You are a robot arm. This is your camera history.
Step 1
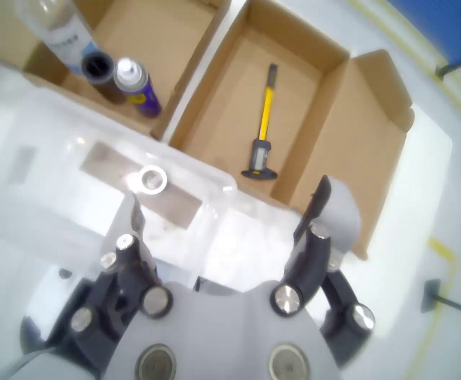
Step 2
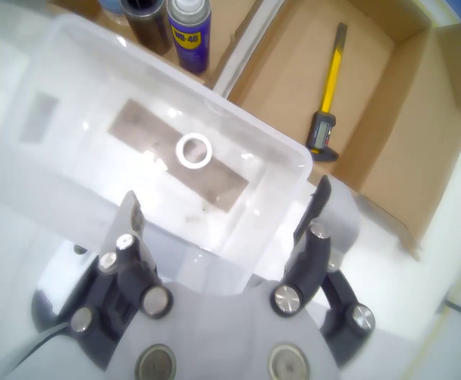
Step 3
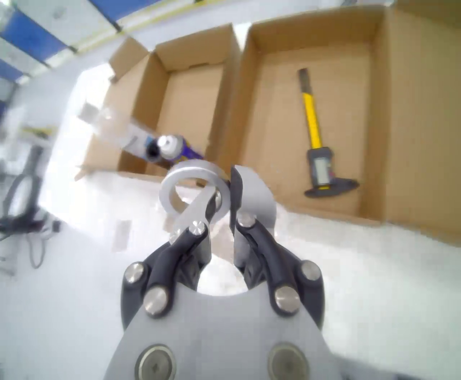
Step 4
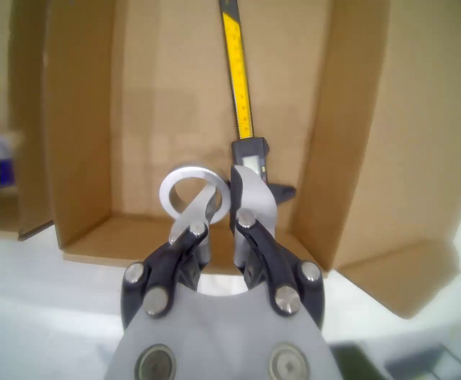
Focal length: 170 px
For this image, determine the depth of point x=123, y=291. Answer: ~0.066 m.
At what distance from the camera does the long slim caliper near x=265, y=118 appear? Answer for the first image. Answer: ~0.333 m.
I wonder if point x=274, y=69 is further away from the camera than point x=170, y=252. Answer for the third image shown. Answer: Yes.
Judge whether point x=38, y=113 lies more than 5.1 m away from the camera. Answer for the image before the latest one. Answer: No.
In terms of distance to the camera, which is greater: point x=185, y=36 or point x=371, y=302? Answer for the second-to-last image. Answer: Point x=185, y=36.
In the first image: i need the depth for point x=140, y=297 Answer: ~0.061 m.
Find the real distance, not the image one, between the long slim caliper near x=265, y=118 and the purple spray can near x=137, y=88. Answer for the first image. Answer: ~0.223 m.
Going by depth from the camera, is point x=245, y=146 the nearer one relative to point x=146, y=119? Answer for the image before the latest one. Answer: Yes.
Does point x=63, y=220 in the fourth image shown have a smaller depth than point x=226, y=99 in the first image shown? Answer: Yes.
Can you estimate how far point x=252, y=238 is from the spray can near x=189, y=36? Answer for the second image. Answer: ~0.242 m.
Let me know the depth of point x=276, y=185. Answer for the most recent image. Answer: ~0.175 m.
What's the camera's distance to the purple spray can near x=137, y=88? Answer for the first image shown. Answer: ~0.221 m.
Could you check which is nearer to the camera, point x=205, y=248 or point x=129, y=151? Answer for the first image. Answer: Point x=205, y=248.
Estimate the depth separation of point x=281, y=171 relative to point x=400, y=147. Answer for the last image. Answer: ~0.057 m.
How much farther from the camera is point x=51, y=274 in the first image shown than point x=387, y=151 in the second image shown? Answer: 0.394 m.
